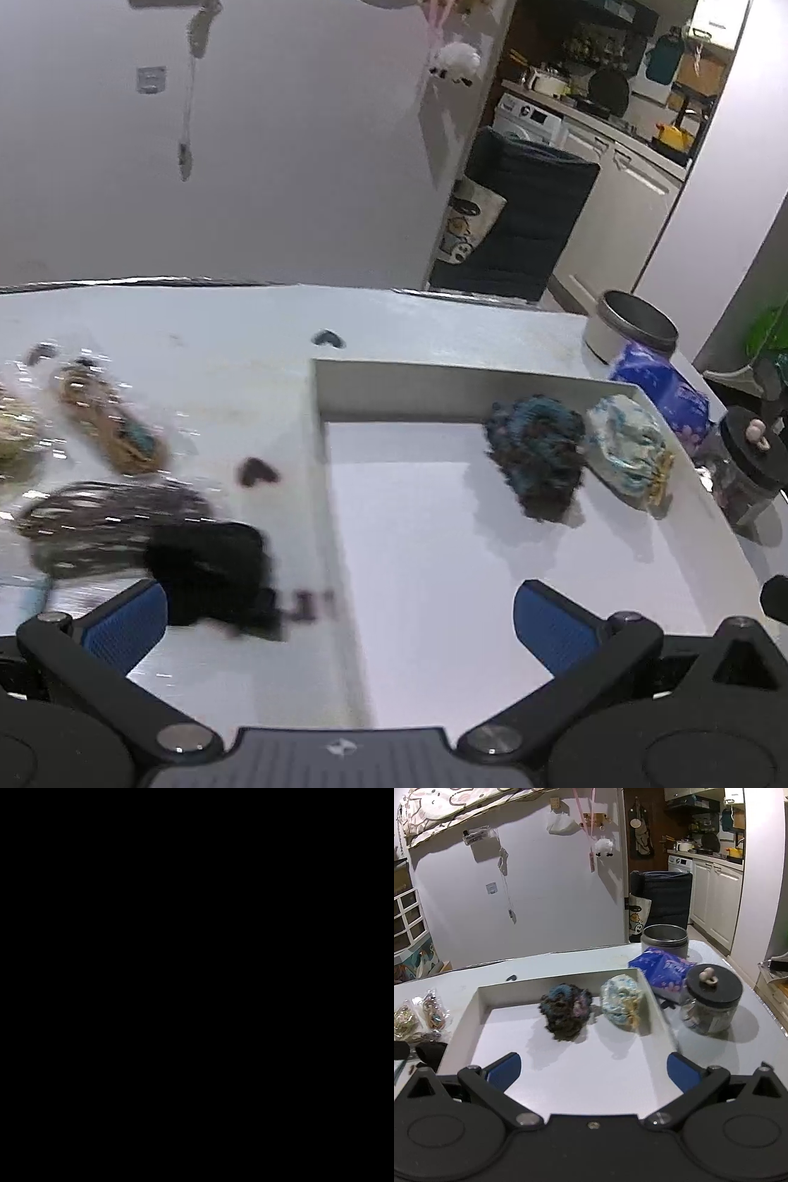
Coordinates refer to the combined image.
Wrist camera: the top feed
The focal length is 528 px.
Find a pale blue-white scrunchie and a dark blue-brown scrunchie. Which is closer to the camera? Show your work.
Pale blue-white scrunchie: pixel (627, 452), depth ≈ 39.4 cm
Dark blue-brown scrunchie: pixel (536, 459), depth ≈ 35.4 cm
Depths: 35.4 < 39.4
Closer to the camera: dark blue-brown scrunchie
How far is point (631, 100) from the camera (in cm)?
201.7
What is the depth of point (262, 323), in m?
0.475
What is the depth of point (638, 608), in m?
0.330
